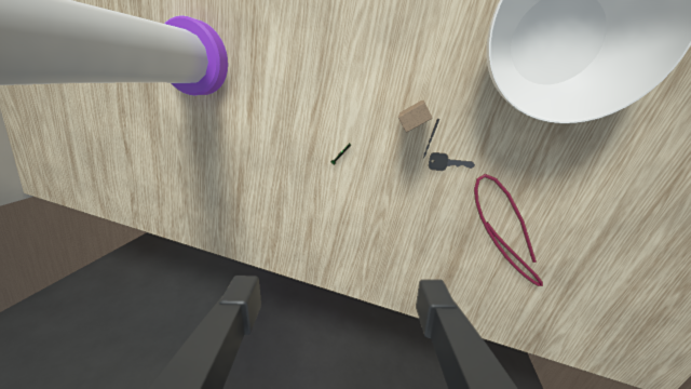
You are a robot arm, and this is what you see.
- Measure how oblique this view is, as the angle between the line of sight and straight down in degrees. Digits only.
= 24
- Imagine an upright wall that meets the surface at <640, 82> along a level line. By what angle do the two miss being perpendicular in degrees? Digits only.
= 78
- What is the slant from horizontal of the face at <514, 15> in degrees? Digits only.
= 39
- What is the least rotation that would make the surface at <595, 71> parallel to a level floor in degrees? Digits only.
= 37
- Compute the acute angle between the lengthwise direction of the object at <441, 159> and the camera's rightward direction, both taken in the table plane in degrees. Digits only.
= 3
